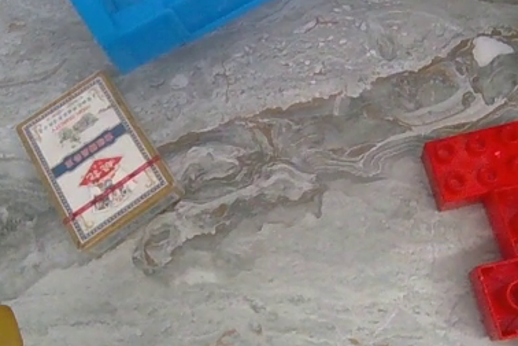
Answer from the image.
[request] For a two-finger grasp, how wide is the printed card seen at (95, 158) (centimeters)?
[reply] 5.8
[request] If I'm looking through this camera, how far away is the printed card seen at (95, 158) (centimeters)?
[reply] 28.9
